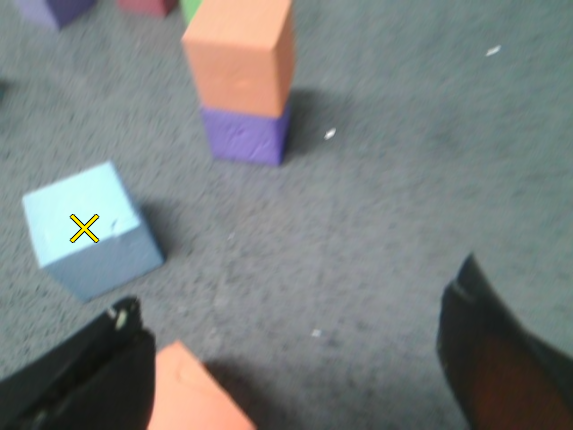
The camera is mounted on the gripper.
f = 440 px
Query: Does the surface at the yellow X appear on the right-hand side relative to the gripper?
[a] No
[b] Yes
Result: [a] No
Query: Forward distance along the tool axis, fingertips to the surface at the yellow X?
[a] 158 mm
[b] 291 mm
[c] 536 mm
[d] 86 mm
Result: [a] 158 mm
